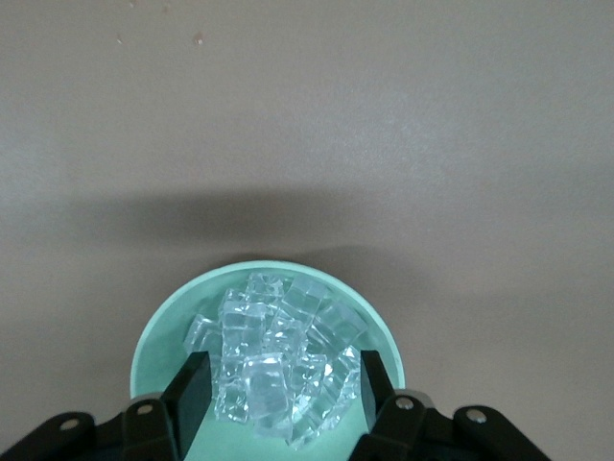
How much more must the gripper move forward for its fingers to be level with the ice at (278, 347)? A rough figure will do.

4 centimetres

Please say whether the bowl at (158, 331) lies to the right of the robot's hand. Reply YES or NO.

NO

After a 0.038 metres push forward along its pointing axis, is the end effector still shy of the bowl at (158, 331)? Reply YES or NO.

NO

